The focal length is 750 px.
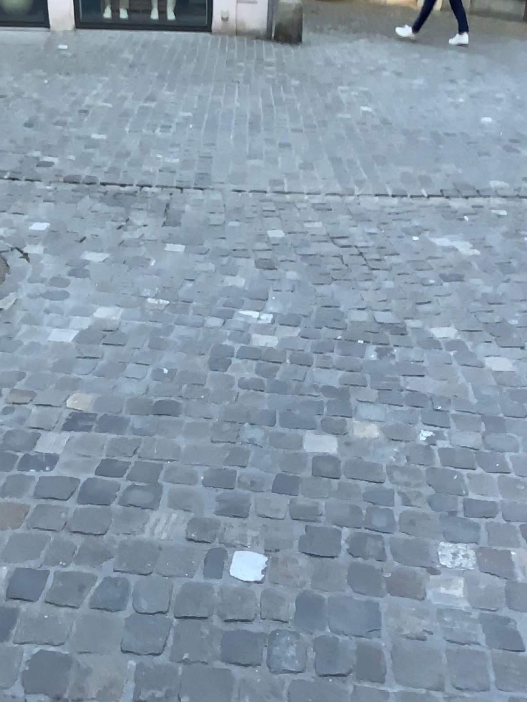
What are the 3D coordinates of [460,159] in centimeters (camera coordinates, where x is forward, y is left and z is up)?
(480, -126, 122)

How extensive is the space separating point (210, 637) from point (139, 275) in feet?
6.06

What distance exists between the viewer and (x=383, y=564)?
1.77m

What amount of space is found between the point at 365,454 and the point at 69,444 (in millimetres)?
834

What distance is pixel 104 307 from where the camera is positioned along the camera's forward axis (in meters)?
2.86

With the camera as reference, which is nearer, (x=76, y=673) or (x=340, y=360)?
(x=76, y=673)

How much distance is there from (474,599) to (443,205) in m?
2.79

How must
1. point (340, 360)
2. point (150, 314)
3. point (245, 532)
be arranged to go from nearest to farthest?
1. point (245, 532)
2. point (340, 360)
3. point (150, 314)

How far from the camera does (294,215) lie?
12.7 ft

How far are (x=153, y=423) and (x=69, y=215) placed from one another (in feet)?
6.05

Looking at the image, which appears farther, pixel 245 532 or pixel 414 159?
pixel 414 159

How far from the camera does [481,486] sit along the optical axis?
2.05m

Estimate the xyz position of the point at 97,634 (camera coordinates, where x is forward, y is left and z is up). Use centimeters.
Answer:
(157, 34, -59)

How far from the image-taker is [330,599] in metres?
1.67

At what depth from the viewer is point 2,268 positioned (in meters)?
3.14

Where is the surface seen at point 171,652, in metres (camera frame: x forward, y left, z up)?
(1.54, 0.19, -0.61)

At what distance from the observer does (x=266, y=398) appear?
238cm

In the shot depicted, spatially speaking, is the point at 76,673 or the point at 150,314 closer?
the point at 76,673

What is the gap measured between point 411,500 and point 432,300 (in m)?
1.27

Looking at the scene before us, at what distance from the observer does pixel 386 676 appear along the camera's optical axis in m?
1.51

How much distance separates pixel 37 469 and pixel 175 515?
0.41 m

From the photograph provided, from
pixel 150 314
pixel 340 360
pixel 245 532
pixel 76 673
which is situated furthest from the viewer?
pixel 150 314

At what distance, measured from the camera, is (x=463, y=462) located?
2143 millimetres
